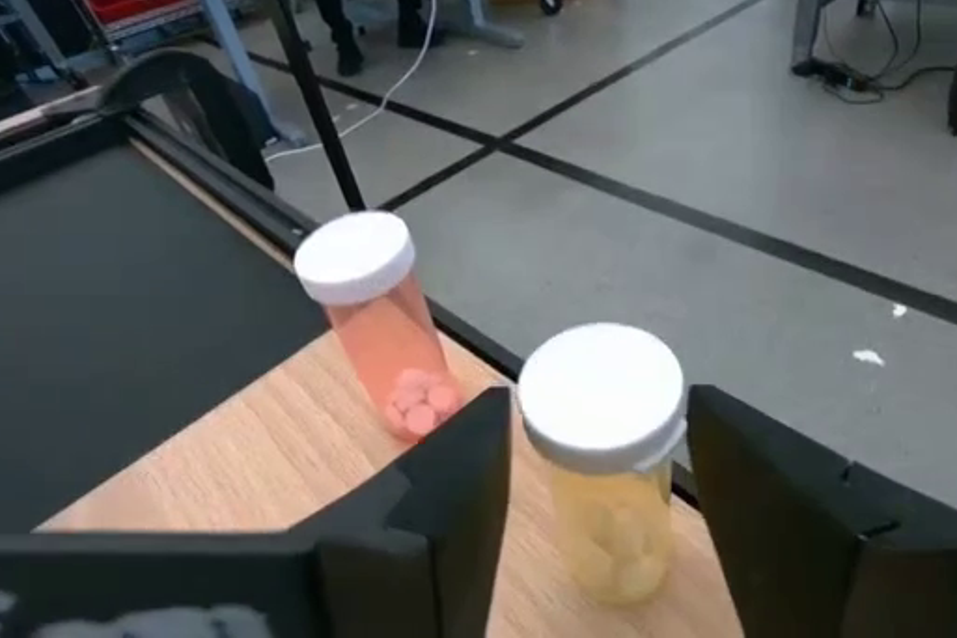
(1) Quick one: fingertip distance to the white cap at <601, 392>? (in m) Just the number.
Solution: 0.013
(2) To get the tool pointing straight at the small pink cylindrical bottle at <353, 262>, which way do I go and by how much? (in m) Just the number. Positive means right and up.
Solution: [-0.052, +0.017]
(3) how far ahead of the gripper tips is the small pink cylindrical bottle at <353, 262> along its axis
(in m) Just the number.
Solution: 0.034
